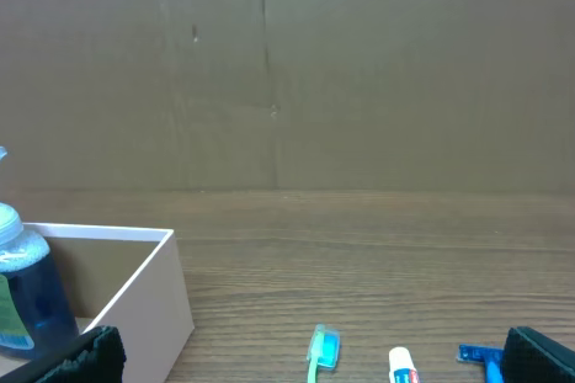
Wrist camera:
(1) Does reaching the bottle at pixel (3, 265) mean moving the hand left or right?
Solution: left
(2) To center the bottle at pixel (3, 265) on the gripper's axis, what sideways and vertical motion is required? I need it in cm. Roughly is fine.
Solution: left by 23cm / down by 9cm
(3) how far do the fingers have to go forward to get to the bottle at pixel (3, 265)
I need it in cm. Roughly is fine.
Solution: 17cm
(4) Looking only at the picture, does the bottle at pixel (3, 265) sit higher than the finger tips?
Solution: yes
